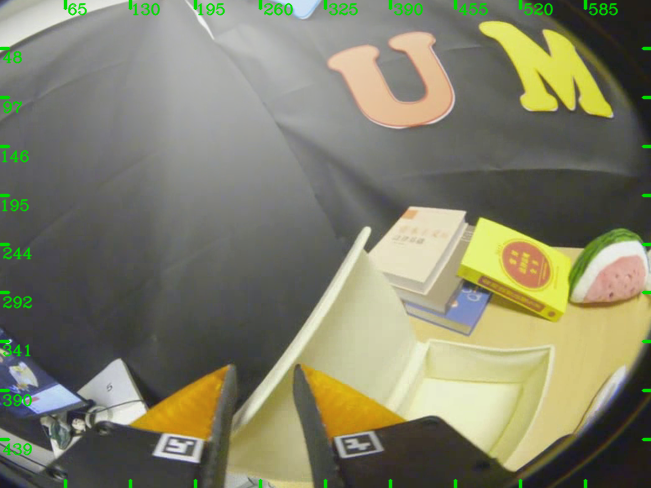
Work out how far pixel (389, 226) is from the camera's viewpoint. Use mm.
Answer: 937
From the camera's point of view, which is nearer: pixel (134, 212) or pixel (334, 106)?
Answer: pixel (134, 212)
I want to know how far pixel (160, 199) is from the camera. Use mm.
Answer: 638
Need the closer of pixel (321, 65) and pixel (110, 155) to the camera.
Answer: pixel (110, 155)
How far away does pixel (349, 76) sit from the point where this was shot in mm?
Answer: 635
